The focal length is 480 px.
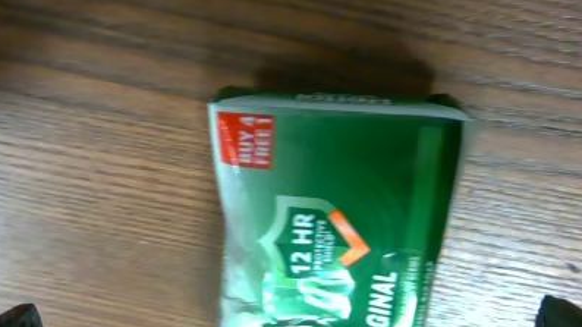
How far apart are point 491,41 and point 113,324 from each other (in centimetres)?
13.8

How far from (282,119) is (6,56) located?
0.275ft

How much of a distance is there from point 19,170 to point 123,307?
5.2 centimetres

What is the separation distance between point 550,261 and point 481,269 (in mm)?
18

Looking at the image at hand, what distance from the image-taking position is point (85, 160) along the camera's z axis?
0.134 meters

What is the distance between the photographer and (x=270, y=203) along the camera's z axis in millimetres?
102

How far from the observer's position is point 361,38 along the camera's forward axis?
119 mm

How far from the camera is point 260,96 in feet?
0.351

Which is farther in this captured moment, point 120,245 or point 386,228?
point 120,245

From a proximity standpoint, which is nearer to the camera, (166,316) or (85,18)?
(85,18)

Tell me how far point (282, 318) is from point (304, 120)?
0.046 metres

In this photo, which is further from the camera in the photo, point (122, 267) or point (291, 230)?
point (122, 267)

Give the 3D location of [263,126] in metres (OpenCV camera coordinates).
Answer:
(-0.006, -0.008, 0.098)

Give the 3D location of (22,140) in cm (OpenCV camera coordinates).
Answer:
(-7.7, -0.7, 13.4)

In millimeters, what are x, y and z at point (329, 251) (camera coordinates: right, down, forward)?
(8, 19, 104)

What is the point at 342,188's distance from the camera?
0.100m

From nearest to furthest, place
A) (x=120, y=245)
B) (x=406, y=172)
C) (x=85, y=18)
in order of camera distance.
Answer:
(x=406, y=172)
(x=85, y=18)
(x=120, y=245)

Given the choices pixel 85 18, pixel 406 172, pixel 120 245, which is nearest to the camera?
pixel 406 172

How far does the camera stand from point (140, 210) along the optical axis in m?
0.138

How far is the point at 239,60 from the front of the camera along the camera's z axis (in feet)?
0.401

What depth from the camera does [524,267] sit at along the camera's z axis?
0.443 feet

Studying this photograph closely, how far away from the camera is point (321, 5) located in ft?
0.383

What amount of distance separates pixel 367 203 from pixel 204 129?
52 millimetres
